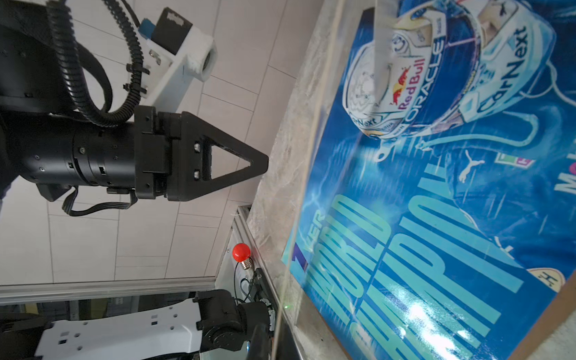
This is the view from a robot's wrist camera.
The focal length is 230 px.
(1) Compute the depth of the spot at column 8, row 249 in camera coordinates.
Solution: Around 479 millimetres
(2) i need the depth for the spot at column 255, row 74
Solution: Around 549 millimetres
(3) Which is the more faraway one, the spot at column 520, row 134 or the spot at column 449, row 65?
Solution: The spot at column 449, row 65
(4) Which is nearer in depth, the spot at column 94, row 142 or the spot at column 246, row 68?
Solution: The spot at column 94, row 142
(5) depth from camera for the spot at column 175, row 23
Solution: Around 227 millimetres
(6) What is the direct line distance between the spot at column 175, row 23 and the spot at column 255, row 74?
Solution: Around 334 millimetres
